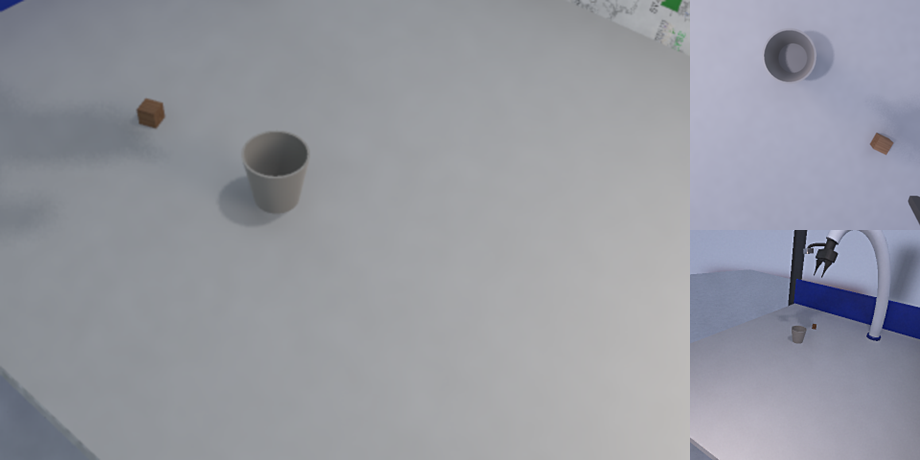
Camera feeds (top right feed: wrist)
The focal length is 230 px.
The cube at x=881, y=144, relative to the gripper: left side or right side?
Right
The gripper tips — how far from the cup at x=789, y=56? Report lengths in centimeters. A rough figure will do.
36 centimetres
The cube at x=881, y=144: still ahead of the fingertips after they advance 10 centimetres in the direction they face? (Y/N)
Y
